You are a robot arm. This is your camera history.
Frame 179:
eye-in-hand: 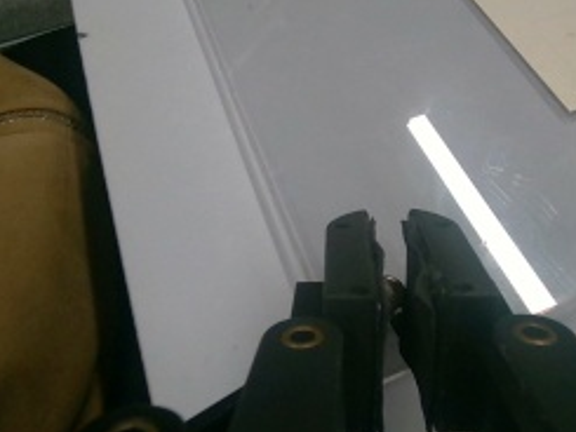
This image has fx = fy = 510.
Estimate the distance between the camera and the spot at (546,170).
6.0 inches.
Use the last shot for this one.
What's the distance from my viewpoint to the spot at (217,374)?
Roughly 4.7 inches.
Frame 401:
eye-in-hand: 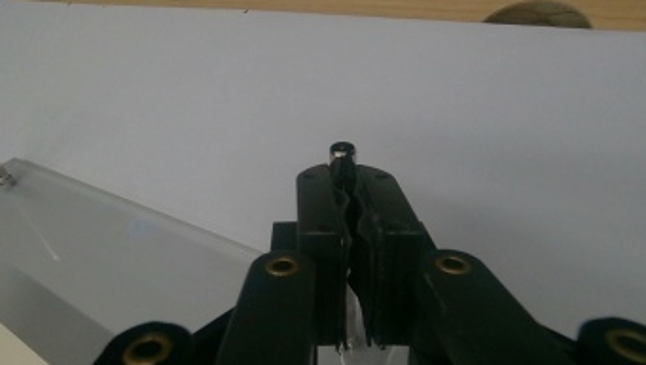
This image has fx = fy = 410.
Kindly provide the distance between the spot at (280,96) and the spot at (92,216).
About 4.4 inches, straight-line.
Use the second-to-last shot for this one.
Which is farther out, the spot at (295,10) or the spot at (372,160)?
It would be the spot at (295,10).
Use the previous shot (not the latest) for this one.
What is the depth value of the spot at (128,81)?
I'd say 7.1 inches.
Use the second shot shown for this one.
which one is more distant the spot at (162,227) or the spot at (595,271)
The spot at (162,227) is further.
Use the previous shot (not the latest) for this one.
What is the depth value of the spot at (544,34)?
Somewhere near 7.1 inches.
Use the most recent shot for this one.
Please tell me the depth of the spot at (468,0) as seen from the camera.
Its depth is about 8.9 inches.
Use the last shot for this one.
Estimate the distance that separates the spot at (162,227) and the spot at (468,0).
approx 7.8 inches
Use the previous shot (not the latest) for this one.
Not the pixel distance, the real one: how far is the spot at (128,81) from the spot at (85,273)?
About 2.7 inches, straight-line.
